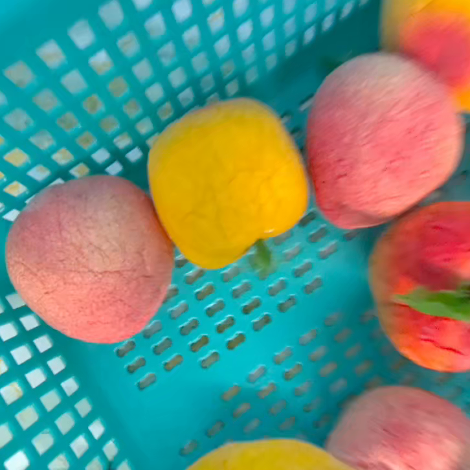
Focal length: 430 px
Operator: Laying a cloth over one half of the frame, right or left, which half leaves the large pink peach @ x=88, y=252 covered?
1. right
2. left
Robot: 2. left
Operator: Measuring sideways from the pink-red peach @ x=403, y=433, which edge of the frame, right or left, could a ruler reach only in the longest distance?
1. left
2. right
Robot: 1. left
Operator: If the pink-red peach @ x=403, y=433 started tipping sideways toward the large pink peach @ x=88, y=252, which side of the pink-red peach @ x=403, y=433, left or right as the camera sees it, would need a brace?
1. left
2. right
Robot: 1. left
